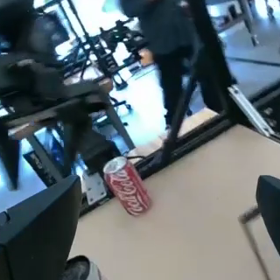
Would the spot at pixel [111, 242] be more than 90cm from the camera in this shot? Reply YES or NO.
NO
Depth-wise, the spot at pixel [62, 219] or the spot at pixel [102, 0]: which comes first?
The spot at pixel [62, 219]
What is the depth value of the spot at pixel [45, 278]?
7.8cm
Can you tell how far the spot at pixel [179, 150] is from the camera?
77.5cm
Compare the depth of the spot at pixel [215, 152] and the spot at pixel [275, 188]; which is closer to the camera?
The spot at pixel [275, 188]
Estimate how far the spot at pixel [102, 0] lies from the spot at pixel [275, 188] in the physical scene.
370.2cm
